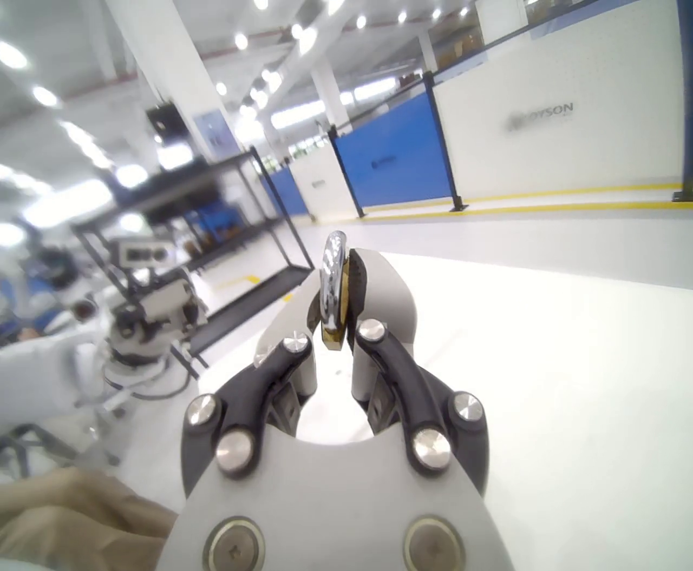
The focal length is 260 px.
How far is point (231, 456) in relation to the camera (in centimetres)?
5.6

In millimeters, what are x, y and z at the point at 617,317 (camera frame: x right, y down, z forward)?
(352, 56, 310)

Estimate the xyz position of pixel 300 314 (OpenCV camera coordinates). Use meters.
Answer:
(-0.017, 0.016, 0.103)

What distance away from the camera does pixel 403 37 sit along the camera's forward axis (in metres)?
4.308

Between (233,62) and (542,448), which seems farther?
(233,62)

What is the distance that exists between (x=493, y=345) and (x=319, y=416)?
268 millimetres

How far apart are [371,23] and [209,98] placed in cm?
379.1

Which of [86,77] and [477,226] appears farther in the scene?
[86,77]

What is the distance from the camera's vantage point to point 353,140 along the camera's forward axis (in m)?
2.846

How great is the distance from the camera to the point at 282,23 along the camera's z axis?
3.785m

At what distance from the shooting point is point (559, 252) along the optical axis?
1350mm

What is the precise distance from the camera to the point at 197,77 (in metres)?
2.077

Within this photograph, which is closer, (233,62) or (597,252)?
(597,252)

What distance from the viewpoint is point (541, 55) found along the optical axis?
55.42 inches

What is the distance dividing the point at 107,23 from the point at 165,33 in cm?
135.2

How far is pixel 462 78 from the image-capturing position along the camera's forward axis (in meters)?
1.795

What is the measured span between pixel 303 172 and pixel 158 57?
6.548 feet

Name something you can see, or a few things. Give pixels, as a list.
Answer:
- chrome shackle (331, 259)
